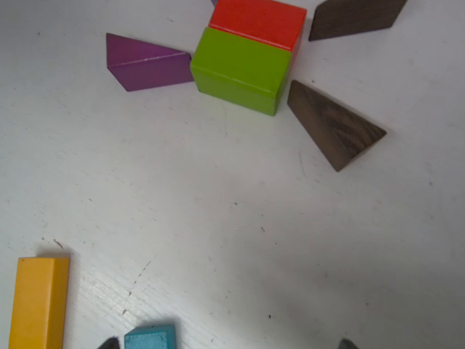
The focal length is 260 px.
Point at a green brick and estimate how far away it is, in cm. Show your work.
Position in the image: (237, 67)
Edges: (194, 54), (284, 84)
Span in the image = √((284 - 194)² + (84 - 54)²) = 95 px
True span ≈ 6.2 cm
Distance = focal length × true span / span in the image = 260 × 6.2 / 95 = 17.0 cm
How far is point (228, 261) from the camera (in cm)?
18.1
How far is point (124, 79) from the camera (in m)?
0.195
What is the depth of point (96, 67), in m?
0.216
